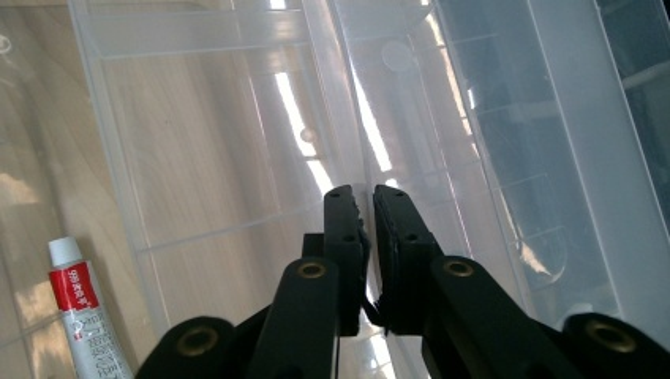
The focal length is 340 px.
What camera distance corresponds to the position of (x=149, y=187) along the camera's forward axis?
0.815 ft

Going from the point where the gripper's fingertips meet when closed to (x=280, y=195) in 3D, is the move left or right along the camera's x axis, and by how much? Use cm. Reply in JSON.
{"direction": "left", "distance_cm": 5.3}

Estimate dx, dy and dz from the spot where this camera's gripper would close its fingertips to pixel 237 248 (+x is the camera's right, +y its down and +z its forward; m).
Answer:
(-0.083, 0.039, 0.152)

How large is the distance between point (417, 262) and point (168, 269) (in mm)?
220

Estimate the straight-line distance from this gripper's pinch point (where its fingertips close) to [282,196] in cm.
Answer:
17.6

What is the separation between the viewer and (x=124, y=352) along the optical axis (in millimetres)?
226

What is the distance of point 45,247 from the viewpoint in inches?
8.76

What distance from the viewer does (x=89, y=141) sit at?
0.785 ft

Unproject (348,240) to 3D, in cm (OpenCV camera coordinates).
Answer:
(0.4, 1.3, 8.5)

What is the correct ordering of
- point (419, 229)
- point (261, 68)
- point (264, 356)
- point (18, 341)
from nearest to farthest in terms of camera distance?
1. point (264, 356)
2. point (419, 229)
3. point (18, 341)
4. point (261, 68)

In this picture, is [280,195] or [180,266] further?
[280,195]

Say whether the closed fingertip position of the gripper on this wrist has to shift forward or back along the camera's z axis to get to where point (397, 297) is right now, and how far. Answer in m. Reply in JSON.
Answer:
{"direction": "back", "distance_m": 0.030}

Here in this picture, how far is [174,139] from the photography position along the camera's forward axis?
0.259 meters

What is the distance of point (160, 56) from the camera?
26.3 cm

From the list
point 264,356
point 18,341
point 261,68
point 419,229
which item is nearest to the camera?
point 264,356

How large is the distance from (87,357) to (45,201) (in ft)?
0.345

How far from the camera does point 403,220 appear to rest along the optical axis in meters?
0.089

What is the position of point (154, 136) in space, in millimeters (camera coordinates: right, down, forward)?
(-134, -39, 254)

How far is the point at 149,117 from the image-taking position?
10.03 inches

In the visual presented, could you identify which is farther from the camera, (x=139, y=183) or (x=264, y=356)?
(x=139, y=183)

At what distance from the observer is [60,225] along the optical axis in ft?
0.745

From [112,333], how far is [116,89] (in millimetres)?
171

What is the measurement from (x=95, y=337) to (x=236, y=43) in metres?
0.235

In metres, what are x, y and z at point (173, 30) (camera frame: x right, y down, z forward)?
(-0.127, -0.125, 0.269)

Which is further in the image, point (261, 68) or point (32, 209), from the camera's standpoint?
point (261, 68)

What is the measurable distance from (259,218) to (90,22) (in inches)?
7.47
